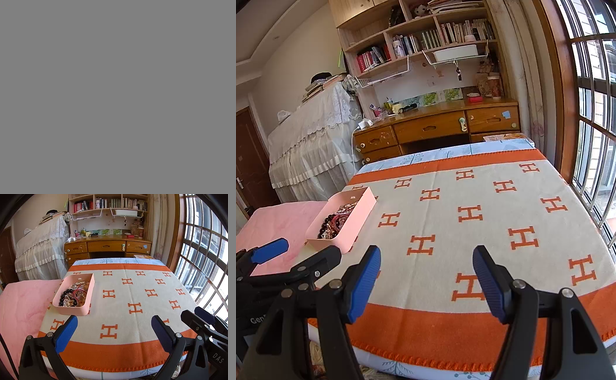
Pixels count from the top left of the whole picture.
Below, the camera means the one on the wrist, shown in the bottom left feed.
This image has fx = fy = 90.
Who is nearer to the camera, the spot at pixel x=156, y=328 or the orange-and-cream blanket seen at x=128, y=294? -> The spot at pixel x=156, y=328 is nearer.
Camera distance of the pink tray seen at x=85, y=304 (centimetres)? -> Its depth is about 24.7 centimetres.
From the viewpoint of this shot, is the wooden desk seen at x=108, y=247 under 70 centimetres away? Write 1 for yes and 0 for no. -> 0
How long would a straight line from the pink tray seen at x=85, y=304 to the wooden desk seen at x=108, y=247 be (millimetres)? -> It's about 969 millimetres.
